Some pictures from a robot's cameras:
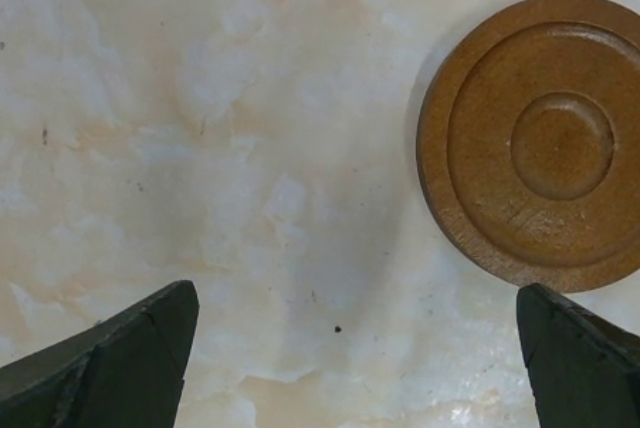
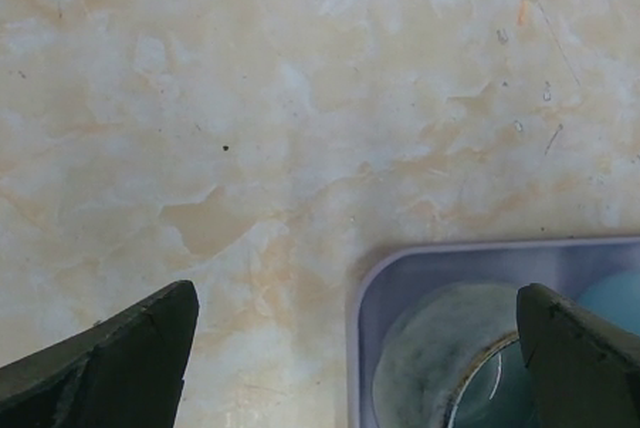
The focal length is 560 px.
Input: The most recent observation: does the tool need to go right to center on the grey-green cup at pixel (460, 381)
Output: Yep
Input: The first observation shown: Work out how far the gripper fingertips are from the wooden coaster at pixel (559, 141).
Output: 11.1 cm
